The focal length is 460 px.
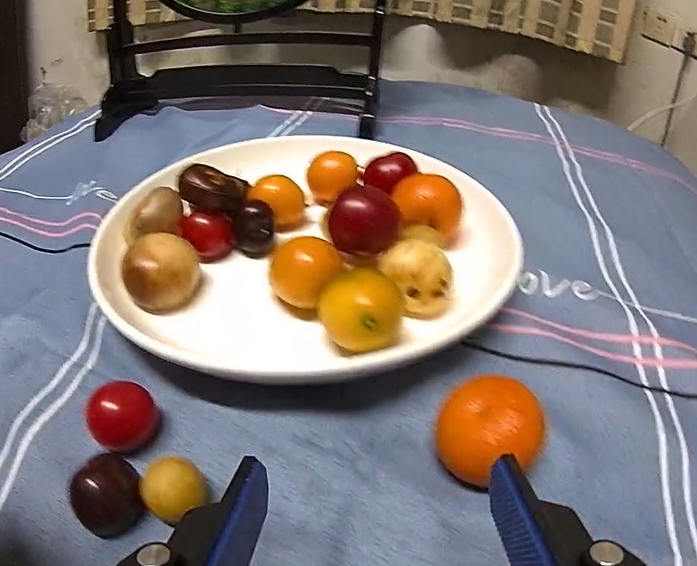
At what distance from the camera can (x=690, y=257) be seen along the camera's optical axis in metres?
0.304

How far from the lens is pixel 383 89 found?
2.070 ft

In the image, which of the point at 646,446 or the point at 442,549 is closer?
the point at 442,549

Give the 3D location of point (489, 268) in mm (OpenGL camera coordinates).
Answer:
(81, 10, -257)

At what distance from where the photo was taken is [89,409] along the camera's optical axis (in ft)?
0.540

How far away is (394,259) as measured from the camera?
0.746 feet

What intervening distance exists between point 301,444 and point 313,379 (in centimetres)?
2.8

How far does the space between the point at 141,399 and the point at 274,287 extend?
0.088 metres

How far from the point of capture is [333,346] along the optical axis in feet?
0.723

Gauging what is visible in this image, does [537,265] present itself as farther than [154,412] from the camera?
Yes

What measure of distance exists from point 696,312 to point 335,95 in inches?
17.66

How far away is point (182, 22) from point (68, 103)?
525mm

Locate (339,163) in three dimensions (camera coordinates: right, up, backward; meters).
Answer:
(-0.007, 0.084, -0.317)

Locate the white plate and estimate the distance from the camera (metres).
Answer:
(485,310), 0.202 metres

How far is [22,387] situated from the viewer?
0.194 m

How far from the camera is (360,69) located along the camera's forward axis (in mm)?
1109

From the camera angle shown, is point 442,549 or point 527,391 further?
point 527,391

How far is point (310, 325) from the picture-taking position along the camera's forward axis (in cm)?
23.3
